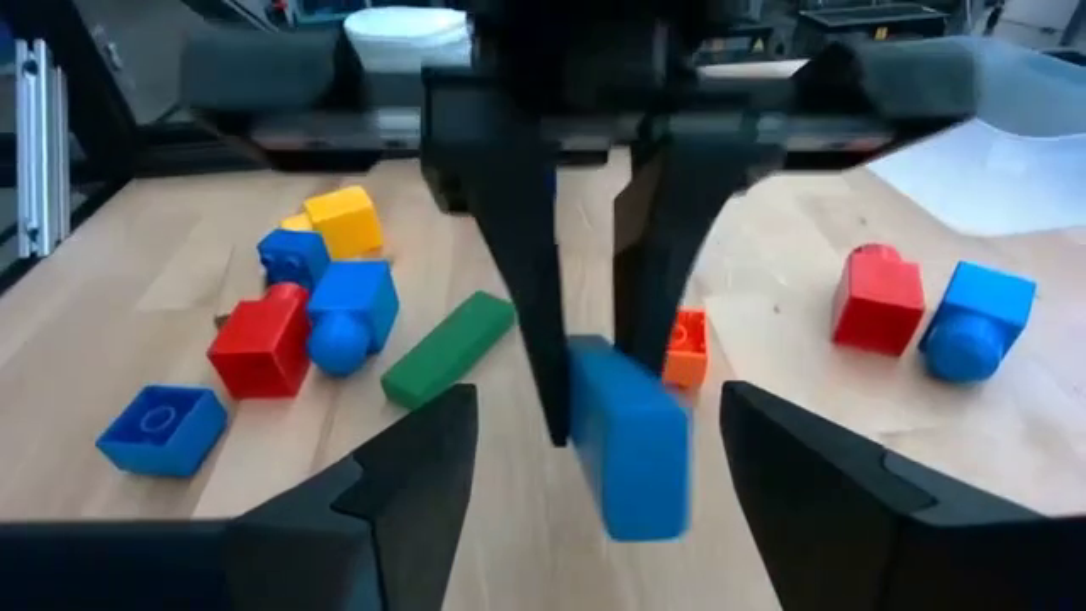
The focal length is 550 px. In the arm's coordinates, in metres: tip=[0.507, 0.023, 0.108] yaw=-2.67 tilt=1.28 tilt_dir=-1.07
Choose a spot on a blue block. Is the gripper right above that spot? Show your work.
Blue block: at (628, 416)
Spot straight below the gripper: (599, 401)
Error right in the image: about 0.004 m
Error up in the image: about -0.011 m
Image right, in the arm's axes = (cos(yaw), sin(yaw)) = (cos(-2.67), sin(-2.67)) = (-0.891, -0.454)
Image up, in the arm's axes = (-sin(yaw), cos(yaw)) = (0.454, -0.891)
Move = error right * image right + error up * image up = 0.004 * (-0.891, -0.454) + (-0.011) * (0.454, -0.891) = (-0.009, 0.008) m
Target = tip + move = (0.507, 0.023) + (-0.009, 0.008) = (0.498, 0.031) m
Distance to move = sqrt((-0.009)^2 + 0.008^2) = 0.012 m
Lined up (within 0.02 m)? 0.012 < 0.02, so yes
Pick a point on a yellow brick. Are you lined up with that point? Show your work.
Yellow brick: at (341, 211)
Spot straight below the gripper: (599, 401)
Error right in the image: about -0.143 m
Error up in the image: about 0.228 m
Image right, in the arm's axes = (cos(yaw), sin(yaw)) = (cos(-2.67), sin(-2.67)) = (-0.891, -0.454)
Image up, in the arm's axes = (-sin(yaw), cos(yaw)) = (0.454, -0.891)
Move = error right * image right + error up * image up = -0.143 * (-0.891, -0.454) + 0.228 * (0.454, -0.891) = (0.231, -0.138) m
Target = tip + move = (0.507, 0.023) + (0.231, -0.138) = (0.738, -0.115) m
Distance to move = sqrt(0.231^2 + (-0.138)^2) = 0.269 m
Lined up (within 0.02 m)? 0.269 >= 0.02, so no
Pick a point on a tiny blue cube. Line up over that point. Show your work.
Tiny blue cube: at (981, 314)
Spot straight below the gripper: (599, 401)
Error right in the image: about 0.174 m
Error up in the image: about 0.114 m
Image right, in the arm's axes = (cos(yaw), sin(yaw)) = (cos(-2.67), sin(-2.67)) = (-0.891, -0.454)
Image up, in the arm's axes = (-sin(yaw), cos(yaw)) = (0.454, -0.891)
Move = error right * image right + error up * image up = 0.174 * (-0.891, -0.454) + 0.114 * (0.454, -0.891) = (-0.103, -0.181) m
Target = tip + move = (0.507, 0.023) + (-0.103, -0.181) = (0.404, -0.158) m
Distance to move = sqrt((-0.103)^2 + (-0.181)^2) = 0.208 m
Lined up before the move (within 0.02 m)? 0.208 >= 0.02, so no
